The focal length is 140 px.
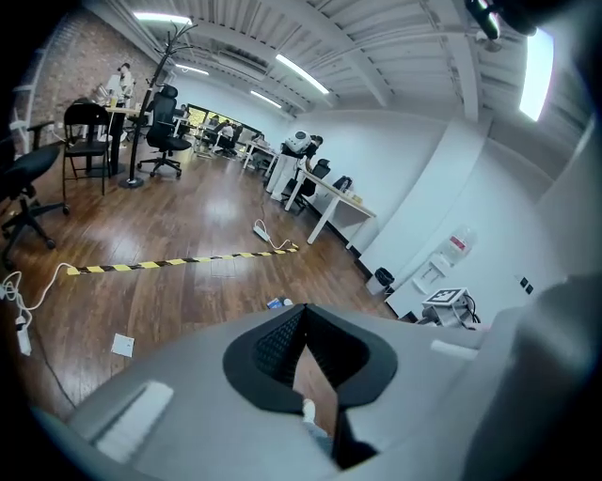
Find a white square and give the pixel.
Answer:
[123,346]

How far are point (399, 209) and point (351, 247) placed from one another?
102.0 cm

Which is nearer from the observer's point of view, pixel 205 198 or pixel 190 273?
pixel 190 273

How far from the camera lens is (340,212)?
8.817 feet

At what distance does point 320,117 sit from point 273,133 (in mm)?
2088

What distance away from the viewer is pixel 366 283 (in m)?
1.70

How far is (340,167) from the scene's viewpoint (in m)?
2.80

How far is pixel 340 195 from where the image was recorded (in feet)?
4.98

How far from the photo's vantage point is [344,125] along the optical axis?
2.77 m

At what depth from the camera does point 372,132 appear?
7.230 ft

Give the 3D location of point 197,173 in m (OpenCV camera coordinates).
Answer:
(-1.714, -1.029, 1.892)

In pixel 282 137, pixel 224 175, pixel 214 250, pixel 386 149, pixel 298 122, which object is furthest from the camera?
pixel 282 137

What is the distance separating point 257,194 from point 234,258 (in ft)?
5.36

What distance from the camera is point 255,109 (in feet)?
13.13

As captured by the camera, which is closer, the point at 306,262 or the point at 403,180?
the point at 306,262

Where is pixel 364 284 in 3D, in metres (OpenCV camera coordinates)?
(0.793, 0.614, 1.685)

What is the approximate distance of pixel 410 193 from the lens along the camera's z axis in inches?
60.19

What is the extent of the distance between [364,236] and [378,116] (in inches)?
94.11
